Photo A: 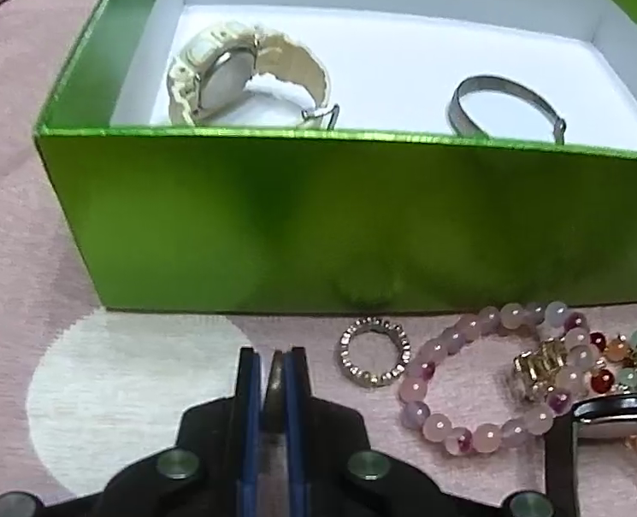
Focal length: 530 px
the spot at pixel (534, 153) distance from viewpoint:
0.111 m
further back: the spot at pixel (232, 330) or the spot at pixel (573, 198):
the spot at pixel (232, 330)
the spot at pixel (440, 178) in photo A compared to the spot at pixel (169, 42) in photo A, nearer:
the spot at pixel (440, 178) in photo A
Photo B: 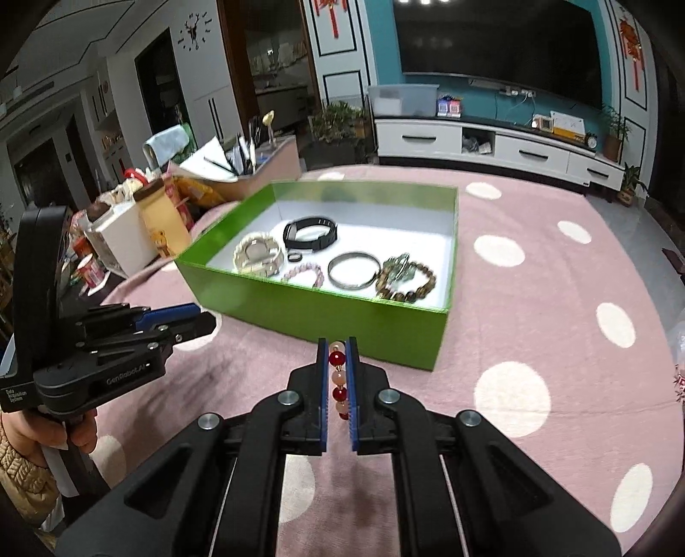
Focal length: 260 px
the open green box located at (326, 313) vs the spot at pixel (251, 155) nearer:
the open green box located at (326, 313)
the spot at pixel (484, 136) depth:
1.447 m
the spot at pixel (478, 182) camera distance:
0.460 m
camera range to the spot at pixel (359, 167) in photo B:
0.562 m
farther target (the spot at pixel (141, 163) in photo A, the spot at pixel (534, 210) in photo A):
the spot at pixel (534, 210) in photo A
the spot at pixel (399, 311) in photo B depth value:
0.162 m
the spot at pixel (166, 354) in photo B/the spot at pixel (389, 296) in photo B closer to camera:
the spot at pixel (166, 354) in photo B
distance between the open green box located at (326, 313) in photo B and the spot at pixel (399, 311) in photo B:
0.057 m
